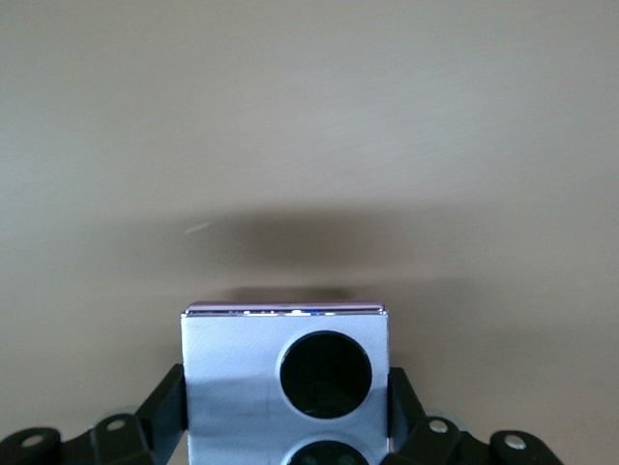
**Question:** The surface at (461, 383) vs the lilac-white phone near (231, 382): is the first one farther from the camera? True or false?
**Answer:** true

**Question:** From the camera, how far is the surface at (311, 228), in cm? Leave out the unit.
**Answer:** 17.7

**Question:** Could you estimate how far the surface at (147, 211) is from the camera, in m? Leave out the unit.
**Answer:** 0.179

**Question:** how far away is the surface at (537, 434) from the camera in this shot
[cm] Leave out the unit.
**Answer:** 18.5

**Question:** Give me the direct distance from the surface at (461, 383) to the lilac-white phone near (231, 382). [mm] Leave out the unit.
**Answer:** 117

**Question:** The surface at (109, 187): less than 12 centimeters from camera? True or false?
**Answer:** false

